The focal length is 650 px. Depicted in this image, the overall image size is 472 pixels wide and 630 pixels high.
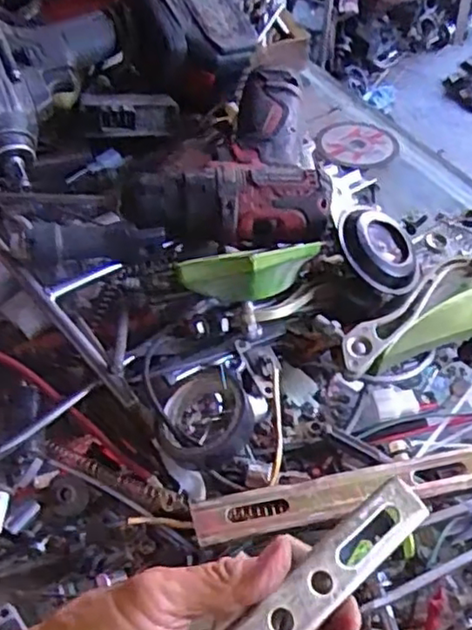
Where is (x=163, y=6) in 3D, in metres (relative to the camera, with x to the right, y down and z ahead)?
(-0.064, -0.273, 0.584)

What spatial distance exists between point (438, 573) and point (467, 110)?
2.539 m

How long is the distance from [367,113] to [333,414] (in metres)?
0.359

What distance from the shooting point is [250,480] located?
1.211 feet

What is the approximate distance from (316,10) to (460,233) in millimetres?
2072

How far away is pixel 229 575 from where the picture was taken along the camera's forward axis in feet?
0.836

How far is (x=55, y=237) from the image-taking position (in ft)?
1.382

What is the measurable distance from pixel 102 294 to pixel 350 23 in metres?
2.354

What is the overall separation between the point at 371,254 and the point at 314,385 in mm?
99

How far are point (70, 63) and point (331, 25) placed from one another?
208.0 cm

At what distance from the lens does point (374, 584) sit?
0.330 metres

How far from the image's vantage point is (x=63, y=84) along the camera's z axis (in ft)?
1.745

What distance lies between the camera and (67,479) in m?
0.370

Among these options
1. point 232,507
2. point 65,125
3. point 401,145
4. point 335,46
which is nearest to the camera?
point 232,507

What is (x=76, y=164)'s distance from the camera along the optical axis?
0.549 meters

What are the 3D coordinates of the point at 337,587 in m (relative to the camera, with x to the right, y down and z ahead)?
(0.043, 0.116, 0.273)

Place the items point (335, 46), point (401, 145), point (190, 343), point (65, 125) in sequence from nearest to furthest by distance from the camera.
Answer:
point (190, 343) → point (65, 125) → point (401, 145) → point (335, 46)

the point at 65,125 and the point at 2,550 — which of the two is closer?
the point at 2,550

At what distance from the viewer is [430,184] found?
58.7cm

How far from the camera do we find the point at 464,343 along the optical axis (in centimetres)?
45.3

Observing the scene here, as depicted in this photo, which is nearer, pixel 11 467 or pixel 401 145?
pixel 11 467

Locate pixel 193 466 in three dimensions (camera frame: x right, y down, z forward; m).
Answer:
(-0.024, 0.086, 0.364)
